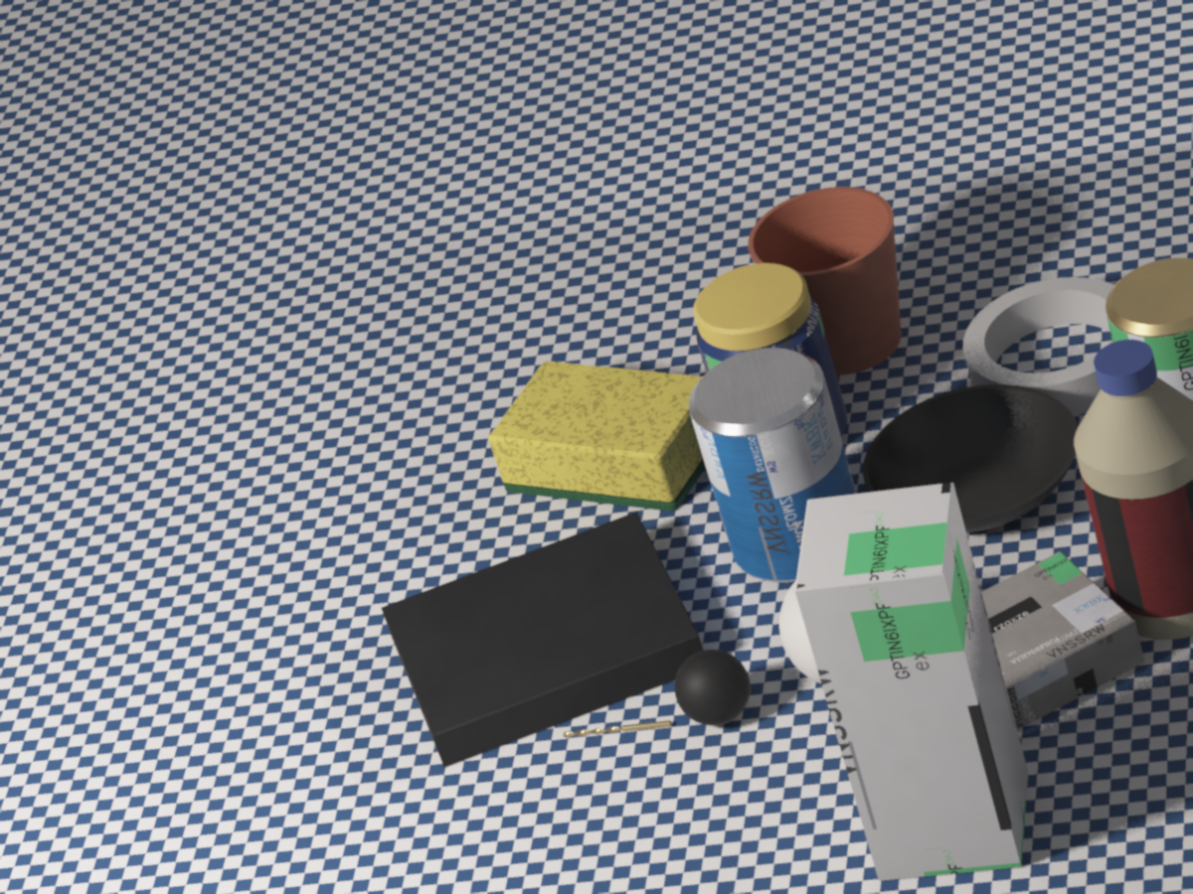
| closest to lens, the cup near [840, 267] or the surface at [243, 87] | The cup near [840, 267] |
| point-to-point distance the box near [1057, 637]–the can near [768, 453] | 0.19 m |
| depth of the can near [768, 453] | 2.42 m |
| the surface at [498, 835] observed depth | 2.37 m |
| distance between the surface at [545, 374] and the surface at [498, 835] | 0.35 m |
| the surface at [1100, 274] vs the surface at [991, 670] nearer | The surface at [991, 670] |
